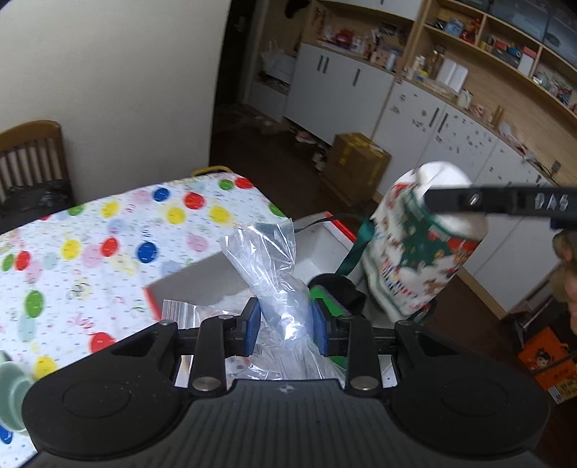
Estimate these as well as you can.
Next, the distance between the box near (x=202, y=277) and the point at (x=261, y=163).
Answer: 1.91m
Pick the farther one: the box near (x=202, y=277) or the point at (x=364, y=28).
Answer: the point at (x=364, y=28)
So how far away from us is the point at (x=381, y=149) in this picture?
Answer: 1.79m
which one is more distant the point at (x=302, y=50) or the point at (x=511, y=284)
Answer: the point at (x=302, y=50)
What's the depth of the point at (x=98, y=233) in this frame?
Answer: 0.40m
